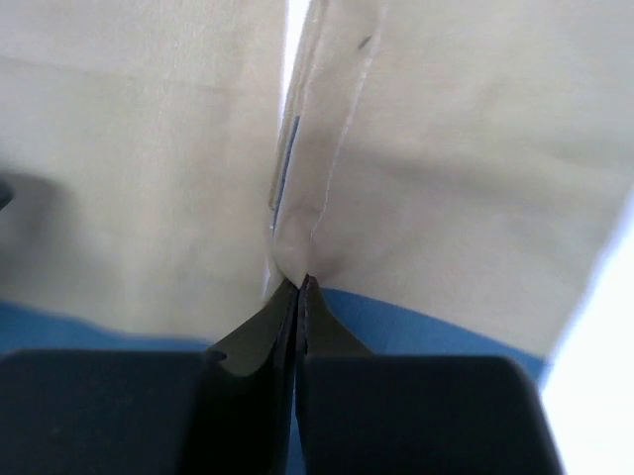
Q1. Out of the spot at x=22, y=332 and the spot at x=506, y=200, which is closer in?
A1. The spot at x=506, y=200 is closer.

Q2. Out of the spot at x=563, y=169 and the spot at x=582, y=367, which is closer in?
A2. The spot at x=563, y=169 is closer.

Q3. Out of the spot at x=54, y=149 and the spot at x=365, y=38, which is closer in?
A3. The spot at x=365, y=38 is closer.

